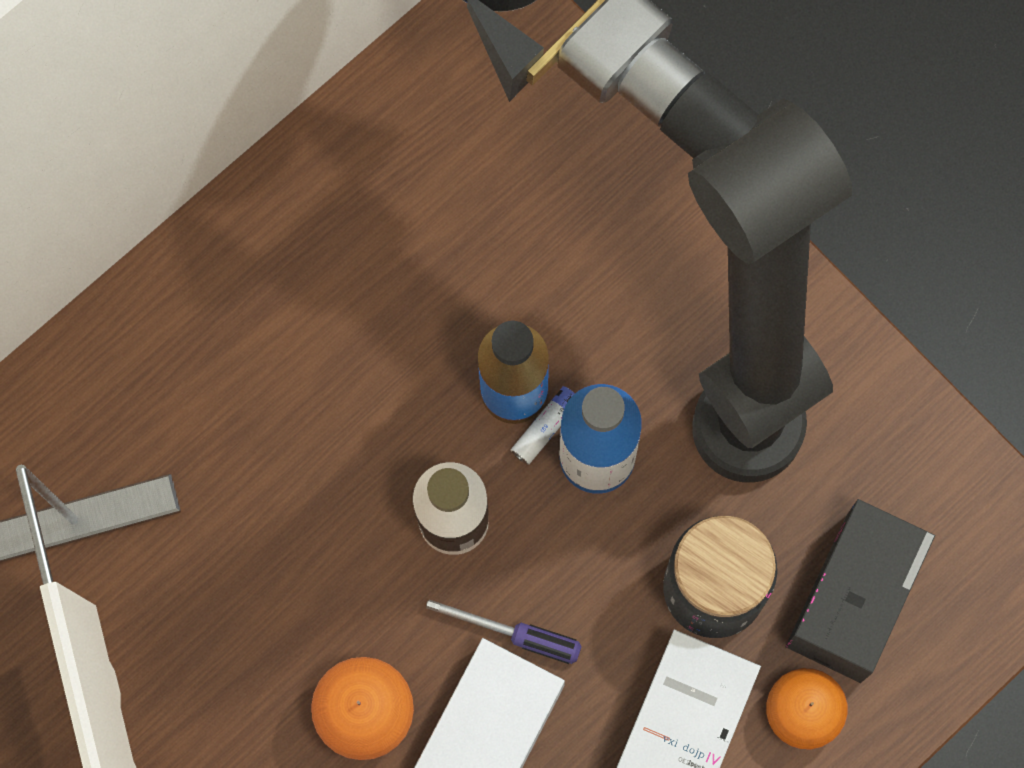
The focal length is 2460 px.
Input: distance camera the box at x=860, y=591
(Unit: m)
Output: About 1.81 m.
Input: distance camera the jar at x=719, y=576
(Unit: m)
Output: About 1.77 m.
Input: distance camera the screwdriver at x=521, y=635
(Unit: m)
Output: About 1.86 m.
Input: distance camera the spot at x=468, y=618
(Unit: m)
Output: About 1.87 m.
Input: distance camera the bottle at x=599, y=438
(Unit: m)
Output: About 1.76 m.
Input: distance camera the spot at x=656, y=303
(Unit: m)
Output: About 1.94 m.
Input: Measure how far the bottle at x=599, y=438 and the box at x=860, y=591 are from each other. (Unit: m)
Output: About 0.23 m.
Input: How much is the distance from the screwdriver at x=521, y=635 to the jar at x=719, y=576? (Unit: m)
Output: About 0.18 m.
